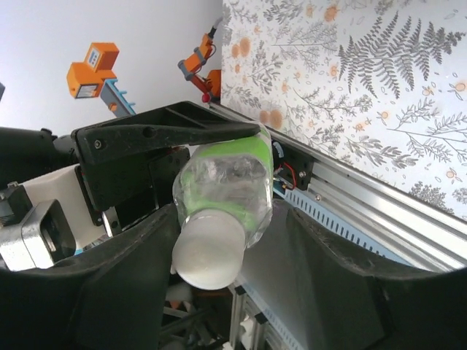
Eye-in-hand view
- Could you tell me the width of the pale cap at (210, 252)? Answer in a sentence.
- For the pale cap at (210, 252), the width is 1.2 in.
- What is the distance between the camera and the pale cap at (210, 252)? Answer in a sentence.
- The camera is separated from the pale cap at (210, 252) by 4.9 in.
